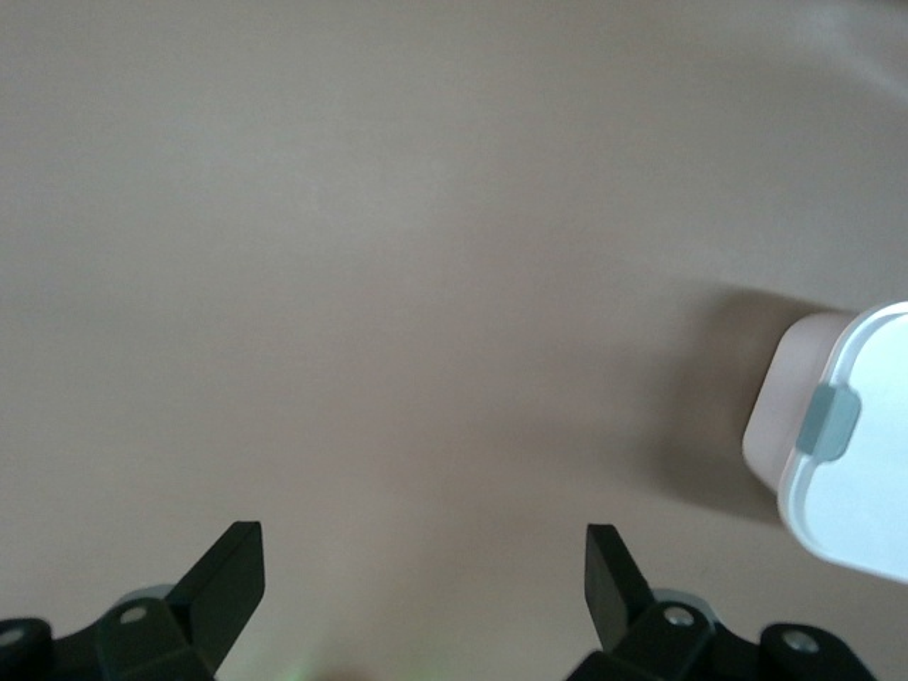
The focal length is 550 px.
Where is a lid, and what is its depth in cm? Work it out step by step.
Position in the image: (843, 490)
Edge pixels: (843, 332), (843, 563)
Span in pixels = 563 - 332 = 231 px
True span ≈ 20.7 cm
Depth = focal length · true span / span in pixels = 550 · 20.7 / 231 = 49.3 cm
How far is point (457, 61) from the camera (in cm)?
57.7
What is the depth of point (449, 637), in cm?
68.3
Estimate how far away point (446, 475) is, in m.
0.650
